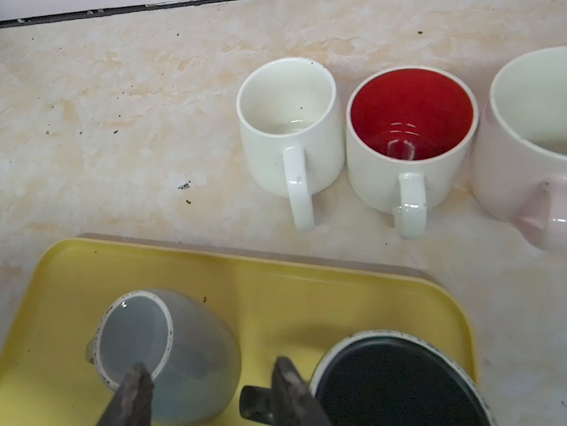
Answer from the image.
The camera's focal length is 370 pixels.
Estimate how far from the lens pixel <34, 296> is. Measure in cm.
Approx. 34.0cm.
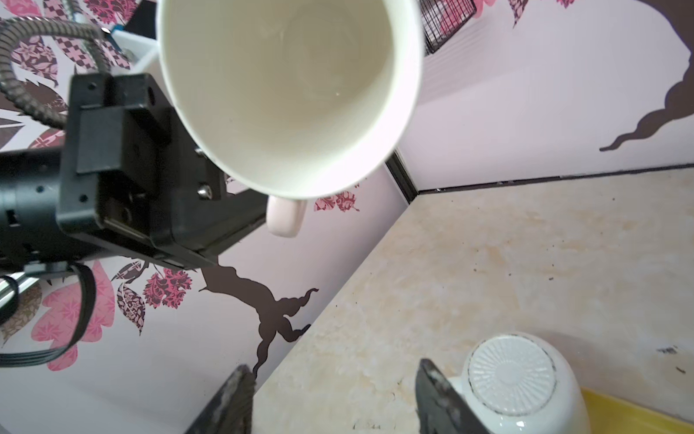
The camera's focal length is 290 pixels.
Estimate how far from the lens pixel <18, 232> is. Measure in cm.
Approx. 12.3cm.
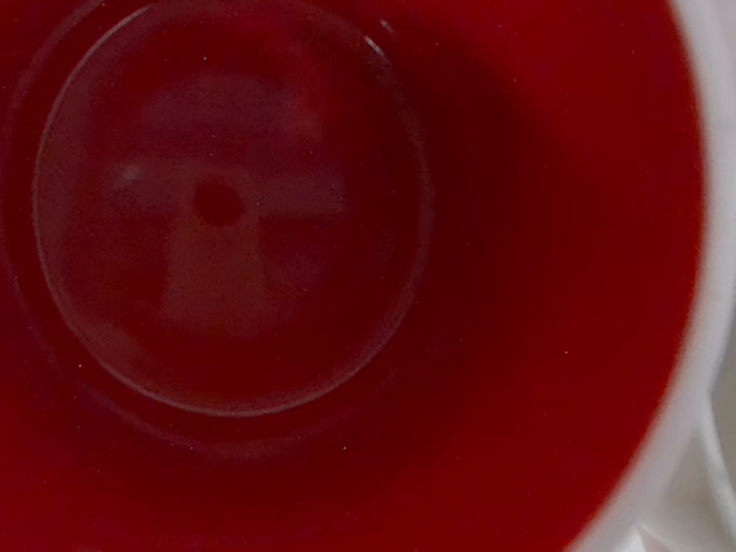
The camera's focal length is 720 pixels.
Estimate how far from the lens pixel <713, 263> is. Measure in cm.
Approx. 6.9cm.
